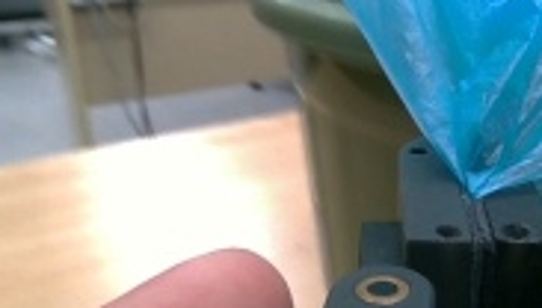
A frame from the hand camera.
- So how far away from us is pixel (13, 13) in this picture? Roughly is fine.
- 359 centimeters
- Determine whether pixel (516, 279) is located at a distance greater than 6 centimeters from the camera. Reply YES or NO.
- YES
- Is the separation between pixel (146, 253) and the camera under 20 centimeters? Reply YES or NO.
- NO
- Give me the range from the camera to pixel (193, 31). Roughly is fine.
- 175 centimeters
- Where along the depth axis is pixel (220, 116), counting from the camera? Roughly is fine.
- 260 centimeters
